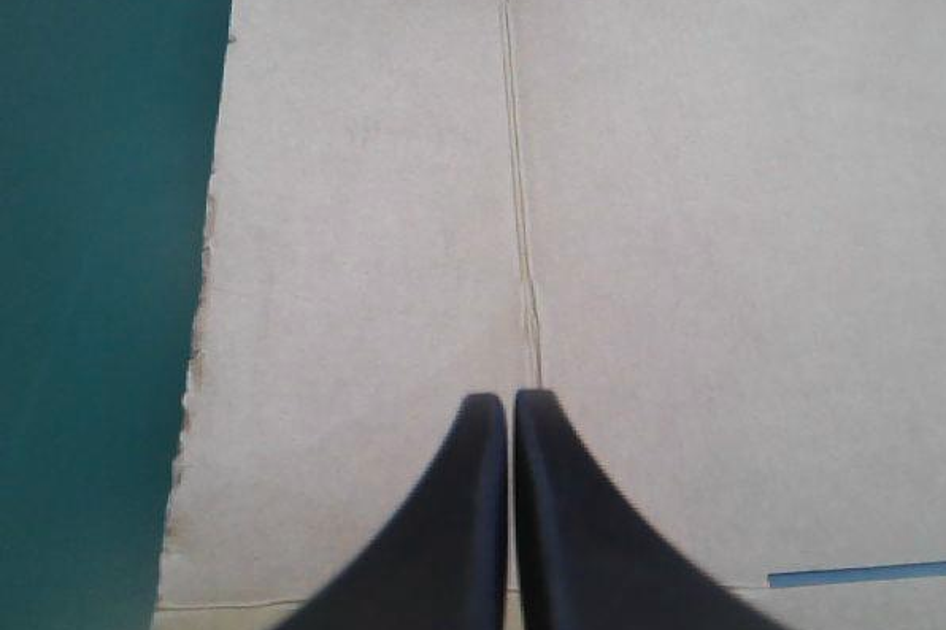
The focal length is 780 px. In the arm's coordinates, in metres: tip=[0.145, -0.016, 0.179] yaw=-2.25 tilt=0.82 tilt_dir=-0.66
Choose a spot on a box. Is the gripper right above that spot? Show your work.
Box: pixel (715, 219)
Spot straight below the gripper: (520, 530)
Error right in the image: about 0.065 m
Error up in the image: about 0.091 m
Image right, in the arm's axes = (cos(yaw), sin(yaw)) = (cos(-2.25), sin(-2.25)) = (-0.628, -0.778)
Image up, in the arm's axes = (-sin(yaw), cos(yaw)) = (0.778, -0.628)
Move = error right * image right + error up * image up = 0.065 * (-0.628, -0.778) + 0.091 * (0.778, -0.628) = (0.030, -0.108) m
Target = tip + move = (0.145, -0.016) + (0.030, -0.108) = (0.175, -0.124) m
Distance to move = sqrt(0.030^2 + (-0.108)^2) = 0.112 m
Lined up (within 0.02 m)? 0.112 >= 0.02, so no
